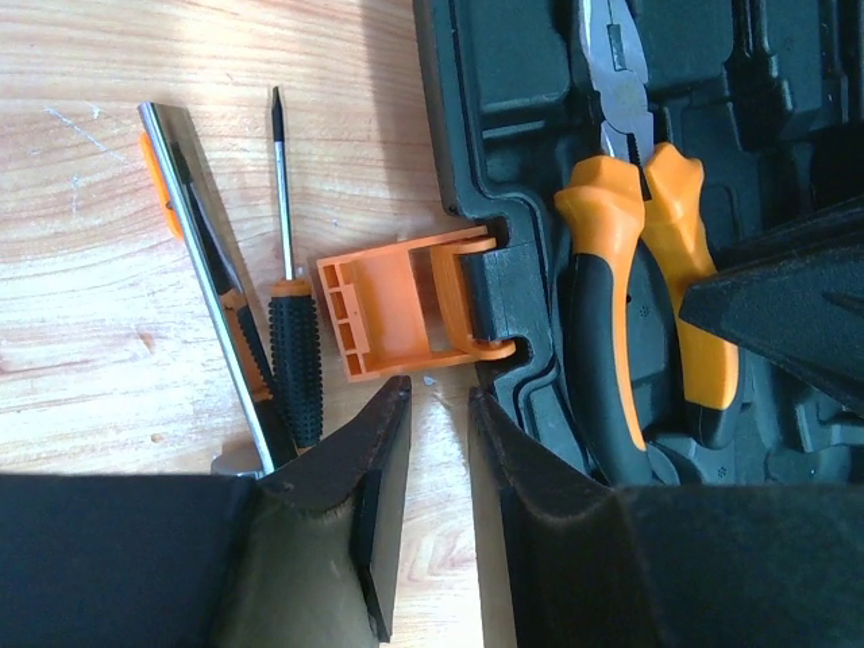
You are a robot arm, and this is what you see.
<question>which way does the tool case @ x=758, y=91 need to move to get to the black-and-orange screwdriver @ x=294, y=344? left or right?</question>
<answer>Left</answer>
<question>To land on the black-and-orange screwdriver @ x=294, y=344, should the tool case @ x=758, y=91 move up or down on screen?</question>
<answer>Down</answer>
